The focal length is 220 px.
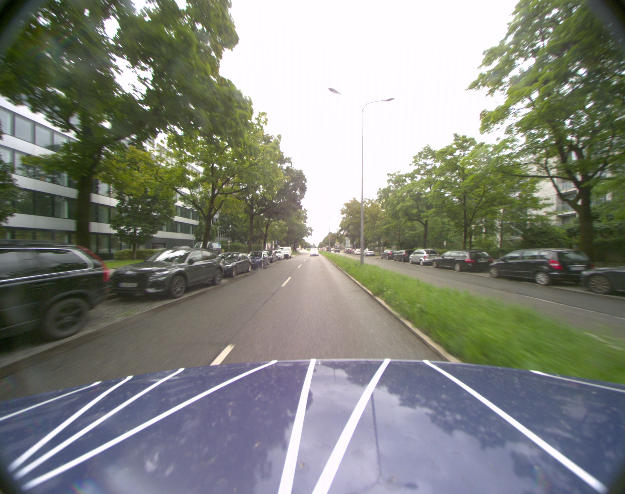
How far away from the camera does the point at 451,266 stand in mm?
15992

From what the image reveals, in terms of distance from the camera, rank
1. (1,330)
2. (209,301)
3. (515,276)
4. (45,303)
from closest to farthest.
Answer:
1. (1,330)
2. (45,303)
3. (209,301)
4. (515,276)

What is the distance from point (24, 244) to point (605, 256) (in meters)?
48.5

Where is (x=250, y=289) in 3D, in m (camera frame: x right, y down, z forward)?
(-2.69, 1.69, 9.32)

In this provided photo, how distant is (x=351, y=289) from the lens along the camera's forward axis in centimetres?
850

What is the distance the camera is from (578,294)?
814cm

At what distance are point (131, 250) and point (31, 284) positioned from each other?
29.2m

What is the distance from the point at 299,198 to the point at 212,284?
15.3m

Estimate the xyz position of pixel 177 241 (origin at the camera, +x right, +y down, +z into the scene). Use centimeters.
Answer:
(-2638, -161, 4238)

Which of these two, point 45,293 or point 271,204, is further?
point 271,204

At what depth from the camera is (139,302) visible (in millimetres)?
7212

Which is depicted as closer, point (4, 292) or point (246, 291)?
point (4, 292)

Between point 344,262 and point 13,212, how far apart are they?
2292cm

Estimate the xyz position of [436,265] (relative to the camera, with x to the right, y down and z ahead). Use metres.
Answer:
(10.01, 1.33, 17.86)

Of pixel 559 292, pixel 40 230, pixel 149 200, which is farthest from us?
pixel 149 200

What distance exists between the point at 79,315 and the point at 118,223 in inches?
1026

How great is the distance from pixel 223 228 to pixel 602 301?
185 feet

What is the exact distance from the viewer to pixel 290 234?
55610 mm

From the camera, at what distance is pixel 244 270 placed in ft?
47.2

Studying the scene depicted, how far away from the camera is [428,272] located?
1494cm

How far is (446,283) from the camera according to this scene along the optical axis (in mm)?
10430

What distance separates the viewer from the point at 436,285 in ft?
31.4

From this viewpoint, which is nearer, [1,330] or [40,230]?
[1,330]
